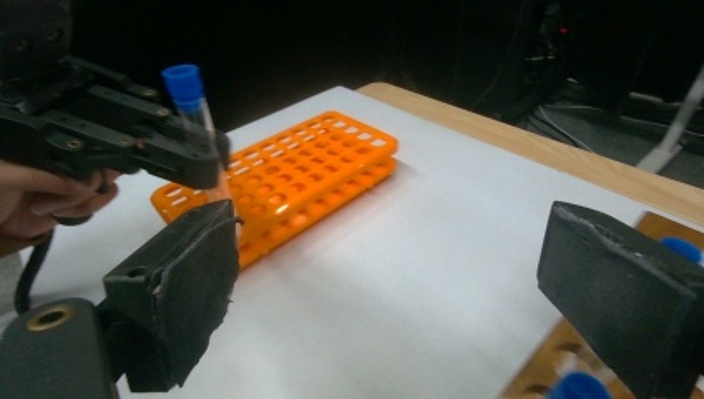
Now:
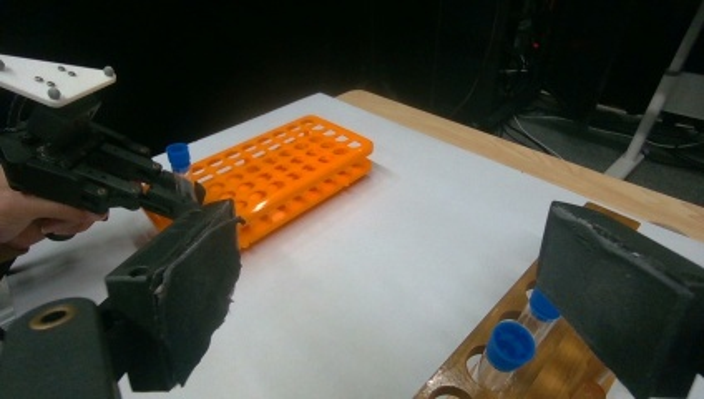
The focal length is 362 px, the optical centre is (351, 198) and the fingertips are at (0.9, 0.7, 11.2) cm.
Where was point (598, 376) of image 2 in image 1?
out of view
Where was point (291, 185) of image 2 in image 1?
[312, 187]
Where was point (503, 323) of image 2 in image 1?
[571, 373]
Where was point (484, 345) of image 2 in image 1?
[542, 386]
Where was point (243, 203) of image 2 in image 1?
[262, 207]
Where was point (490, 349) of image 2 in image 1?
[555, 397]
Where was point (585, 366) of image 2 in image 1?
out of view
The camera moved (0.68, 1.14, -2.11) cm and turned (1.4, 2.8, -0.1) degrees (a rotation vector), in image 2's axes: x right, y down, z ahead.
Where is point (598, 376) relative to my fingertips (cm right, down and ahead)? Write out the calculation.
Same point in image 1: out of view, so can't triangulate
Depth ~ 18.1 cm
Right of the camera ~ 12.5 cm
Down from the camera ~ 9.0 cm
Offset = (right, down, depth) - fingertips = (12.5, 9.0, 18.1) - (0.9, 0.7, 11.2) = (11.6, 8.3, 6.9) cm
Between the fingers? no
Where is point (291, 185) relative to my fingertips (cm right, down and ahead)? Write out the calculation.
Same point in image 1: (312, 187)
Lens distortion: small
Corrected for the turn = (312, 187) rotated by (-1.4, -2.8, 0.1) degrees = (294, 196)
Shift in y = 196 - 185 = 11 px
Pixels from centre = 196 - 198 = -2 px
Depth = (focal length * move down - pixels from centre * move ahead) / shift = (362 * 1.14 - (-2) * (-2.11)) / 11 = (412.68 - 4.22) / 11 = 408.46 / 11 = 37.1 cm
Right of the camera = (x - centre x) * depth / focal length = (291 - 351) * 37.1 / 362 = -6.1 cm
Down from the camera = (y - centre y) * depth / focal length = (185 - 198) * 37.1 / 362 = -1.3 cm
Offset = (right, down, depth) - fingertips = (-6.1, -1.3, 37.1) - (0.9, 0.7, 11.2) = (-7.0, -2.0, 25.9) cm
Between the fingers? no
